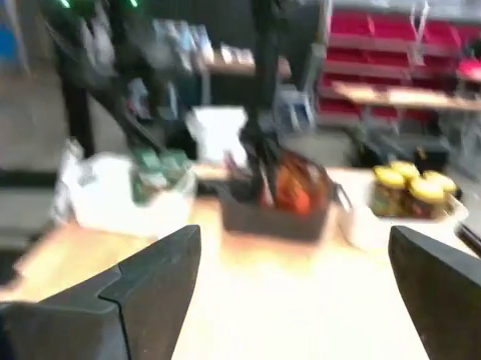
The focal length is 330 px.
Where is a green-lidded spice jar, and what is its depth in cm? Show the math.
Position in the image: (386, 200)
Edge pixels: (374, 190), (402, 194)
Apparent span = √((402 - 374)² + (194 - 190)²) = 28 px
Physical span ≈ 4.6 cm
Depth = focal length × physical span / apparent span = 330 × 4.6 / 28 = 54.2 cm
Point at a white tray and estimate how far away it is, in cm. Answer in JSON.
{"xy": [366, 229], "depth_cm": 53.8}
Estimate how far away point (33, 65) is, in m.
4.17
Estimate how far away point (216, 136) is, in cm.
245.8
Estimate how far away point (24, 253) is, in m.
0.51
